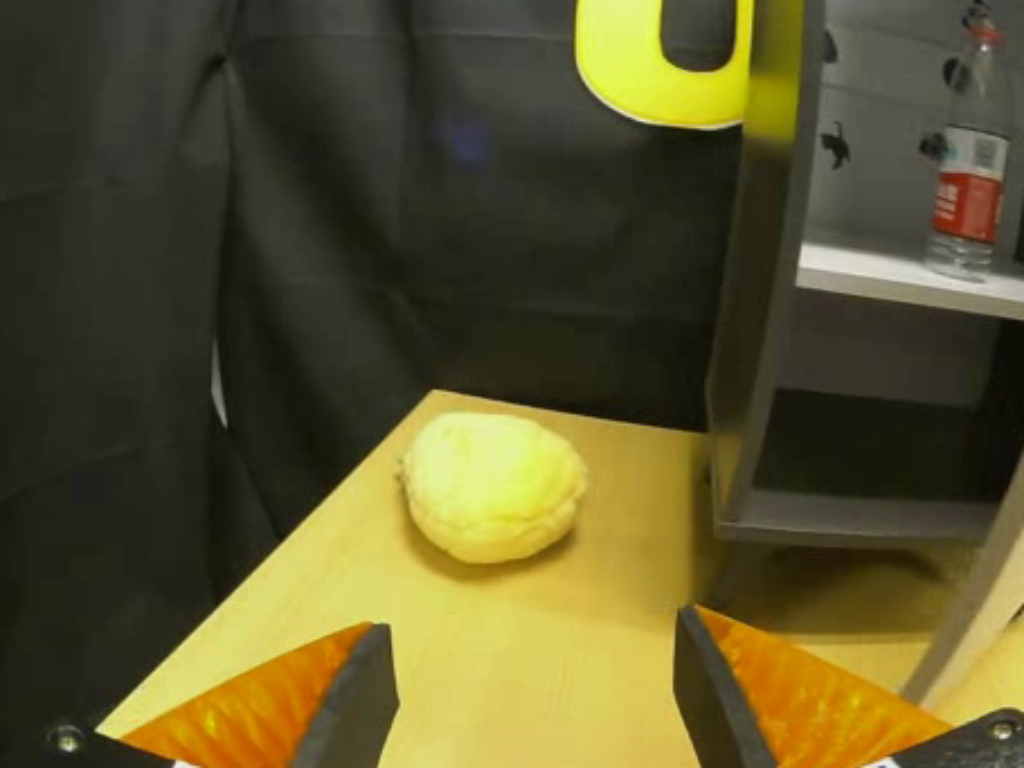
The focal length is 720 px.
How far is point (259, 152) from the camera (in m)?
1.057
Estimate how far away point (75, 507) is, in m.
0.852
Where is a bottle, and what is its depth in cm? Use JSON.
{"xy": [973, 145], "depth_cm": 45.1}
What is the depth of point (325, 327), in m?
1.112
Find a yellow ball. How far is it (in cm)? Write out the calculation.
Pixel: (493, 471)
Edges: (403, 487), (584, 487)
Apparent size = 584 − 403 = 181 px
True size ≈ 16.5 cm
Distance from the camera = focal length × true size / apparent size = 720 × 16.5 / 181 = 65.6 cm
